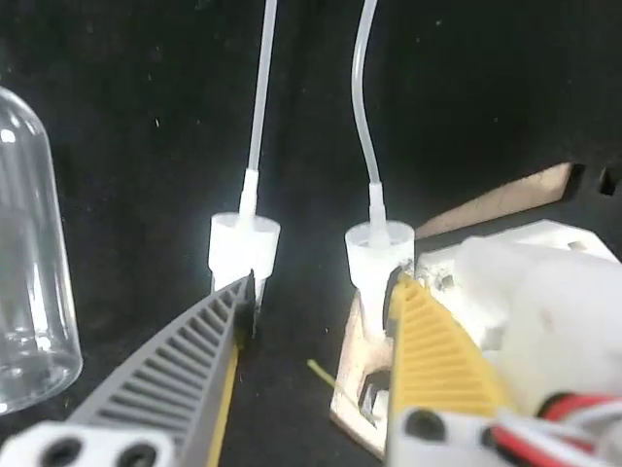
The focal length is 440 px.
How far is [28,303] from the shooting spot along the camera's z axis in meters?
0.172

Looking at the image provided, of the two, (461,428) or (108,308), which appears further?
(108,308)

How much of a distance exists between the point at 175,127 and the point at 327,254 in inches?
2.97

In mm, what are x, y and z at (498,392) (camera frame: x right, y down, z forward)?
(39, 32, 86)

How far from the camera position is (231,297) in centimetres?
12.0

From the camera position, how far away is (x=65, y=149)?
6.68 inches

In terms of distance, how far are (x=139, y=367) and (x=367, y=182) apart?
10.9cm

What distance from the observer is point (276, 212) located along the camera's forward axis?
0.562 ft

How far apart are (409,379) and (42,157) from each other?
153mm

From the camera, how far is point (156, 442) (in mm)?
71

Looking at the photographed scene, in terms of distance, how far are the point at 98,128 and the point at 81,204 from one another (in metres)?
0.030

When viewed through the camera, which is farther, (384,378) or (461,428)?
(384,378)

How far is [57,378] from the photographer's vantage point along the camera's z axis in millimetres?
176

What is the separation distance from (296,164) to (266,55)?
0.136 ft

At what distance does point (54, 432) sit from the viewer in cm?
7.2

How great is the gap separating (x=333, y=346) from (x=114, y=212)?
10.1cm

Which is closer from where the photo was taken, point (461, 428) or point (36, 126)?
point (461, 428)

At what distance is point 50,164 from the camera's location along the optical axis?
0.168 metres

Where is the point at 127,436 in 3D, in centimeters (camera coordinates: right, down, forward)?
(-2.8, 3.4, 7.2)

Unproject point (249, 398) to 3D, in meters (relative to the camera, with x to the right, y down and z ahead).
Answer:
(-0.020, 0.070, 0.181)

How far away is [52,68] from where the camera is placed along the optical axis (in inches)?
6.55
